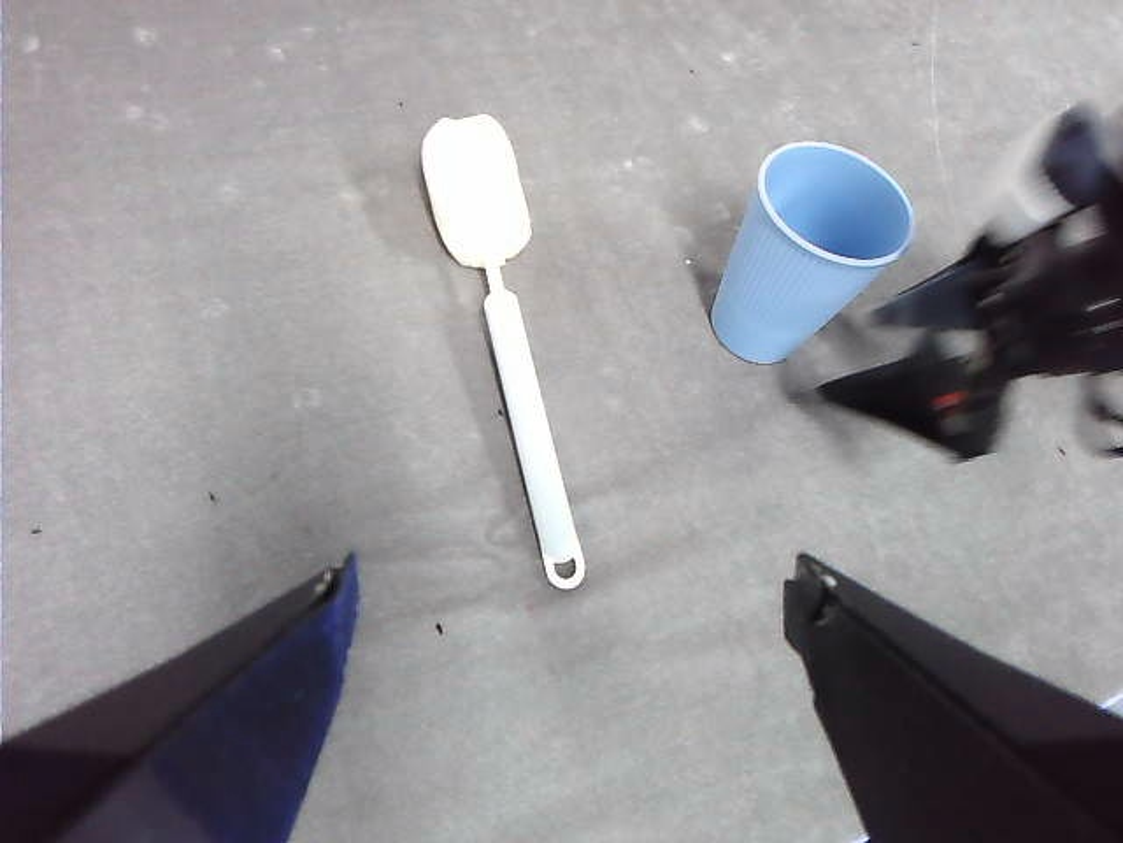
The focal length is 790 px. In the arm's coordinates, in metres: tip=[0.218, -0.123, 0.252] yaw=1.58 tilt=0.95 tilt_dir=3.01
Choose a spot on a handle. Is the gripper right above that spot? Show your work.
Handle: pixel (544, 482)
Spot straight below the gripper: (469, 804)
Offset right in the image ≈ 0.027 m
Offset up in the image ≈ 0.144 m
Image right, in the arm's axes = (cos(yaw), sin(yaw)) = (cos(1.58), sin(1.58)) = (-0.009, 1.000)
Image up, in the arm's axes = (-sin(yaw), cos(yaw)) = (-1.000, -0.009)
Move = offset right × image right + offset up × image up = 0.027 × (-0.009, 1.000) + 0.144 × (-1.000, -0.009) = (-0.144, 0.026) m
Goal = tip + move = (0.218, -0.123) + (-0.144, 0.026) = (0.074, -0.097) m
Length of the move = √((-0.144)² + 0.026²) = 0.146 m
Lined up (within 0.02 m)? 0.146 ≥ 0.02, so no
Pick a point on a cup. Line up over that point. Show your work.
Cup: pixel (829, 218)
Spot straight below the gripper: (469, 804)
Offset right in the image ≈ 0.170 m
Offset up in the image ≈ 0.278 m
Image right, in the arm's axes = (cos(yaw), sin(yaw)) = (cos(1.58), sin(1.58)) = (-0.009, 1.000)
Image up, in the arm's axes = (-sin(yaw), cos(yaw)) = (-1.000, -0.009)
Move = offset right × image right + offset up × image up = 0.170 × (-0.009, 1.000) + 0.278 × (-1.000, -0.009) = (-0.280, 0.167) m
Goal = tip + move = (0.218, -0.123) + (-0.280, 0.167) = (-0.062, 0.044) m
Length of the move = √((-0.280)² + 0.167²) = 0.326 m
Lined up to begin with (within 0.02 m)? 0.326 ≥ 0.02, so no
